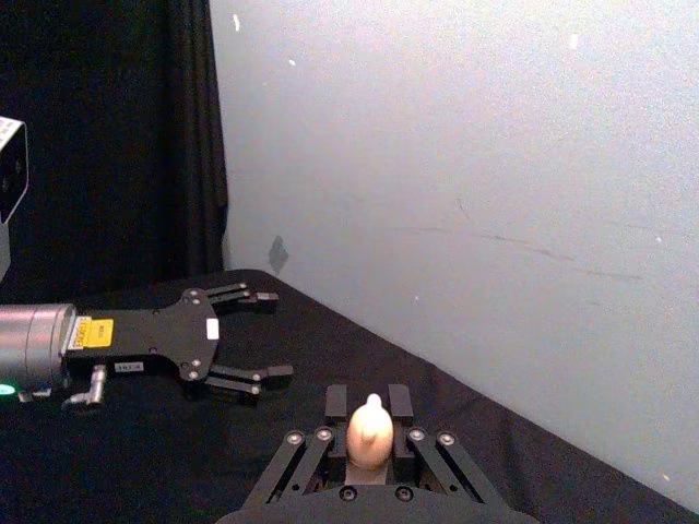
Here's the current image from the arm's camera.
pixel [388, 97] observed depth = 20.5 inches
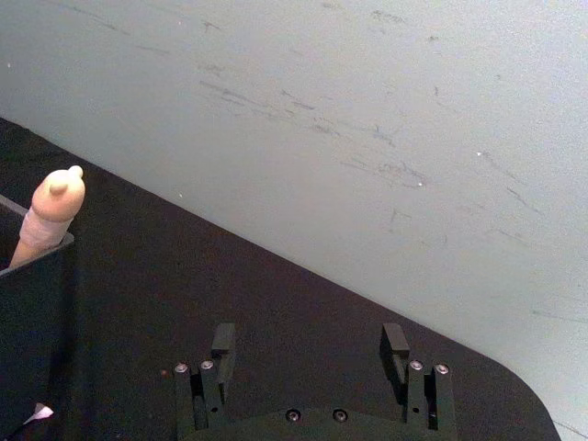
pixel [552, 160] observed depth = 13.6 inches
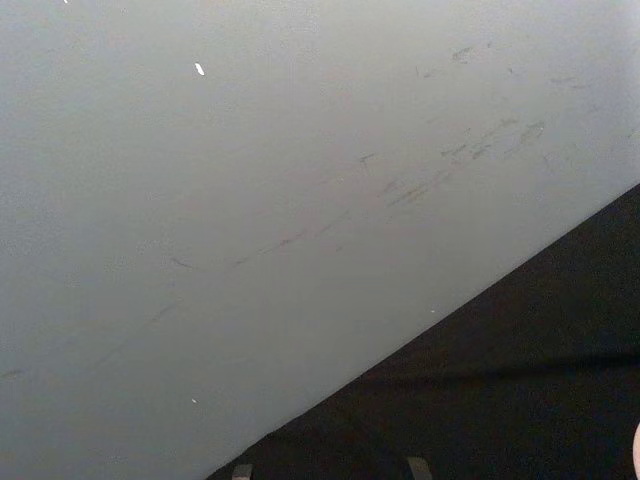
pixel [196, 155] observed depth = 14.1 inches
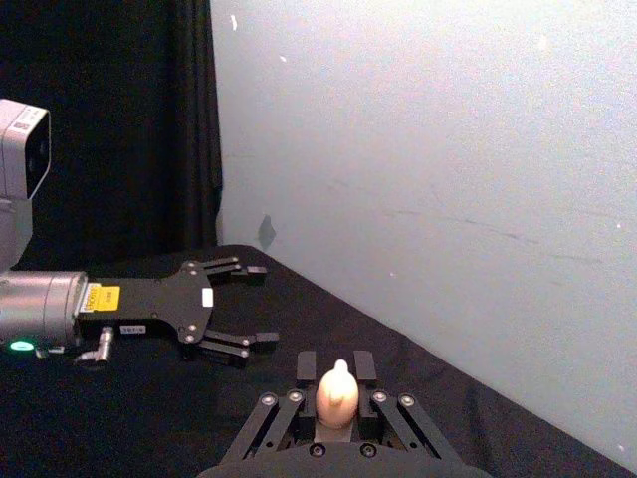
pixel [375, 230] observed depth = 21.8 inches
